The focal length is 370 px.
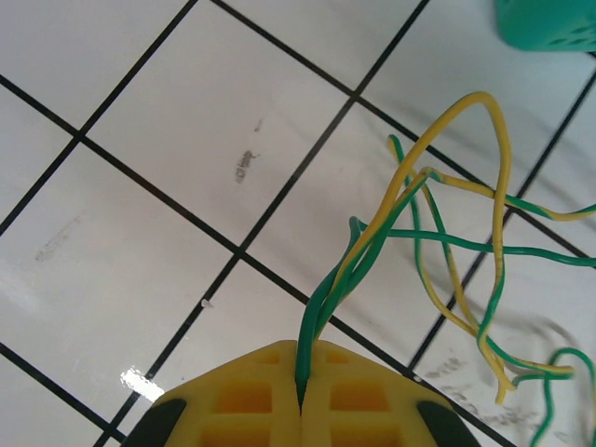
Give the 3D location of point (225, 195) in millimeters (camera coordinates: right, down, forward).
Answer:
(-35, -15, 183)

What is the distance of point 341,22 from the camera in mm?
196

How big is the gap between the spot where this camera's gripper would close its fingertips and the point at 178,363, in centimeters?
10.2

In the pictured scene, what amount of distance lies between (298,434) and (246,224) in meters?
0.130

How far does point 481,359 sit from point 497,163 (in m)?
0.100

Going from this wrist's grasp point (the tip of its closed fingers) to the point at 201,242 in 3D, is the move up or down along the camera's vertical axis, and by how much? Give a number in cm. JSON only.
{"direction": "up", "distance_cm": 2.6}

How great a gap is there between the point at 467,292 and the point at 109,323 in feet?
0.571

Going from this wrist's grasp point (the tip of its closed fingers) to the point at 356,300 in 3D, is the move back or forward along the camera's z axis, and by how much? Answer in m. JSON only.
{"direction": "forward", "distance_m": 0.086}

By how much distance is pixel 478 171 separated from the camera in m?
0.190

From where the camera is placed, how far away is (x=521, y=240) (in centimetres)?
18.7

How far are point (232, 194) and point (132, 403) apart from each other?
109 millimetres

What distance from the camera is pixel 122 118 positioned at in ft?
0.606

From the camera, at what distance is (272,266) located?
0.589 ft

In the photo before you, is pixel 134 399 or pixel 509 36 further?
pixel 509 36

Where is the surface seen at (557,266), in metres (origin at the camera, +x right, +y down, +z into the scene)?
(0.133, 0.021, 0.186)

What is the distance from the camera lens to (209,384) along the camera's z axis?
7.0 cm

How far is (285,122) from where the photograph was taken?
0.618 ft

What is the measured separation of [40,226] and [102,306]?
0.164 ft

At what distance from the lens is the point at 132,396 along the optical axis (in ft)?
0.557

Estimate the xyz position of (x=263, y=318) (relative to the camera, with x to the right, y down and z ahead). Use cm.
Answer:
(-1.6, 4.4, 17.7)

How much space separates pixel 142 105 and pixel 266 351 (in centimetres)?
15.3

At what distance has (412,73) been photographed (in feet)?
0.639

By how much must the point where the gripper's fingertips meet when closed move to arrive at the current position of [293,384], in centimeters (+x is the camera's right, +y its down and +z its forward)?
(-0.2, -0.4, -2.5)
